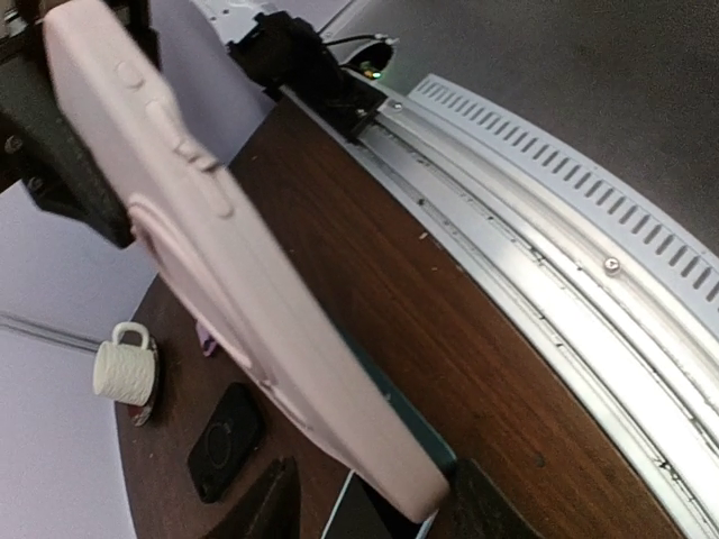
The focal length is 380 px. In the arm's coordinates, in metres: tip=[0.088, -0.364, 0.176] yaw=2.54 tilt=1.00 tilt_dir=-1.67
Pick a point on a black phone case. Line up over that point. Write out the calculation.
Black phone case: pixel (233, 432)
Where the gripper would land: (527, 444)
Offset right in the picture: about -0.299 m
Offset up in the picture: about 0.006 m
Picture right, in the arm's axes = (cos(yaw), sin(yaw)) = (cos(2.54), sin(2.54)) = (-0.824, 0.566)
Picture up, in the arm's axes = (-sin(yaw), cos(yaw)) = (-0.566, -0.824)
Move = offset right * picture right + offset up * picture up = -0.299 * (-0.824, 0.566) + 0.006 * (-0.566, -0.824) = (0.243, -0.174) m
Target = tip + move = (0.088, -0.364) + (0.243, -0.174) = (0.331, -0.538) m
Distance to move = sqrt(0.243^2 + (-0.174)^2) = 0.299 m
Lined up before the move (within 0.02 m)? 0.299 >= 0.02, so no
